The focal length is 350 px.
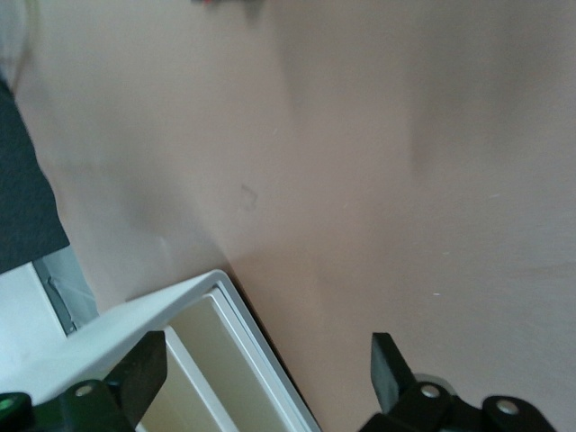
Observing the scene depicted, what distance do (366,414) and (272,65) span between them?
1.138 feet

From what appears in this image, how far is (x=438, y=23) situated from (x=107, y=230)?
53.9 centimetres

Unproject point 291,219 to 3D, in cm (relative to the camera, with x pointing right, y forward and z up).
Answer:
(0.0, 31.4, 0.1)

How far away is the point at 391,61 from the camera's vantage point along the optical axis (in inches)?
8.37

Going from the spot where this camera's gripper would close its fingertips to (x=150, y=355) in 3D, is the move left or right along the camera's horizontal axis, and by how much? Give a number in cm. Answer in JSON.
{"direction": "left", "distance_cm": 4.4}

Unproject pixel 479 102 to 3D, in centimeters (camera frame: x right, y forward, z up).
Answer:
(10.6, 19.4, 6.6)

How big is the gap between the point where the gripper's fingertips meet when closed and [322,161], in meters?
0.15

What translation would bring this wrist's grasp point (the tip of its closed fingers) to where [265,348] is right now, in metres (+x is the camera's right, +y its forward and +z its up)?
(-0.018, 0.238, -0.087)

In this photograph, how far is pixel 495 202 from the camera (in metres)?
0.21

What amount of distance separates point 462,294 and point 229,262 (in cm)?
24.3

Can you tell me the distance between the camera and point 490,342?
24.8 centimetres

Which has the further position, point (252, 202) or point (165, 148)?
point (165, 148)

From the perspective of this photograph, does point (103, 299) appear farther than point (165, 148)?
Yes

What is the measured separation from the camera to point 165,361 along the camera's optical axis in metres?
0.15

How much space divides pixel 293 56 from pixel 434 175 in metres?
0.13

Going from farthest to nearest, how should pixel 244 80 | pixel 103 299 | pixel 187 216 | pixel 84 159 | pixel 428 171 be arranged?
pixel 103 299, pixel 84 159, pixel 187 216, pixel 244 80, pixel 428 171

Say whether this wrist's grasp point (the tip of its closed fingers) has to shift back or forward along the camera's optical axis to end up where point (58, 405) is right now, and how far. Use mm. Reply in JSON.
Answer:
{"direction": "back", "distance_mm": 63}

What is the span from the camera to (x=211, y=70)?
0.982 feet

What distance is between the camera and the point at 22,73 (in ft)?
1.69

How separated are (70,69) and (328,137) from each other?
0.37m

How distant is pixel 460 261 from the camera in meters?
0.24

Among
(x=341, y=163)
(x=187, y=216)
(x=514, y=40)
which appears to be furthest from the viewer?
(x=187, y=216)

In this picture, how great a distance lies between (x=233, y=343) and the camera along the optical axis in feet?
1.30

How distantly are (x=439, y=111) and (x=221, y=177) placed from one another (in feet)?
0.69

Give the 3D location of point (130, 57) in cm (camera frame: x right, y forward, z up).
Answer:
(-16.4, 35.5, 16.7)

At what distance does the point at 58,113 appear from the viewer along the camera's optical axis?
0.50 m
